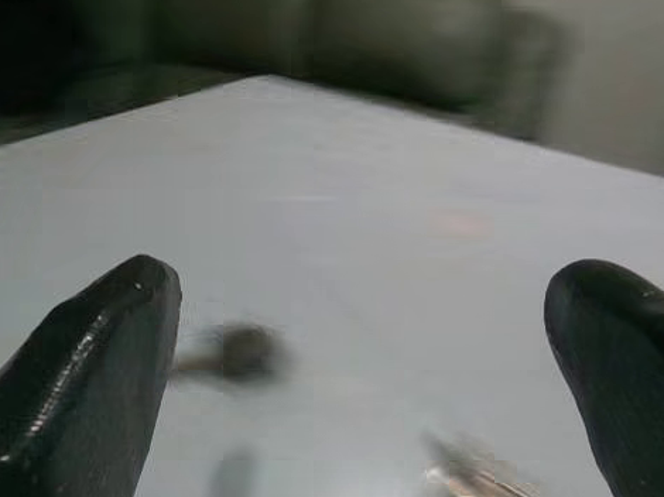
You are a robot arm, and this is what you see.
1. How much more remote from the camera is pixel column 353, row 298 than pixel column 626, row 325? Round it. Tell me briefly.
That's about 27 cm.
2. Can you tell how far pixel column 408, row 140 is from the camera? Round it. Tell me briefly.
The camera is 88 cm from pixel column 408, row 140.
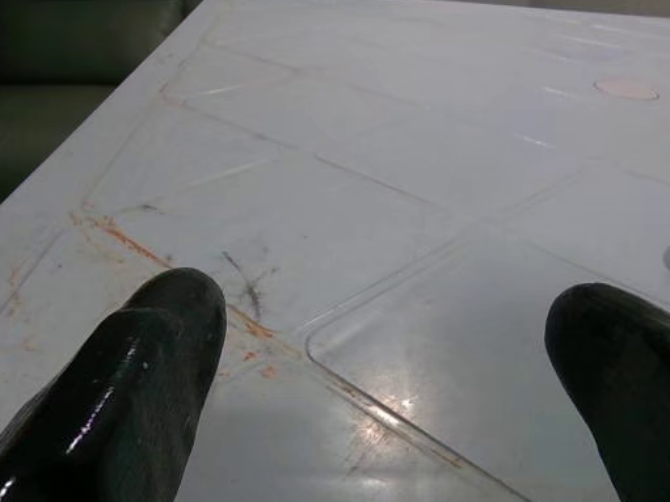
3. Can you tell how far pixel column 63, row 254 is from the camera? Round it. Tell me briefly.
The camera is 22 cm from pixel column 63, row 254.
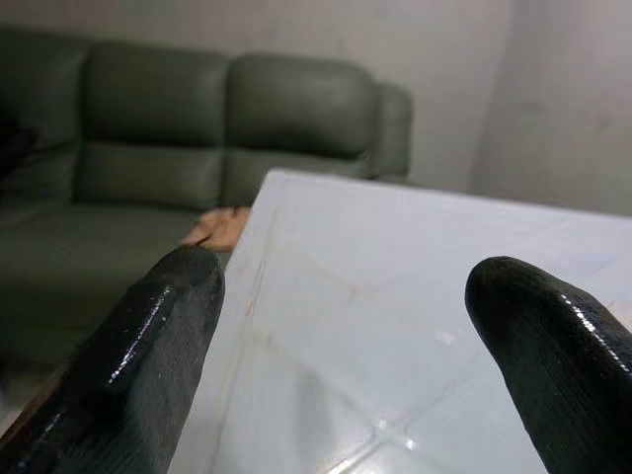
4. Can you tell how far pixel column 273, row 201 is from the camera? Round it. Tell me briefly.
The camera is 61 cm from pixel column 273, row 201.
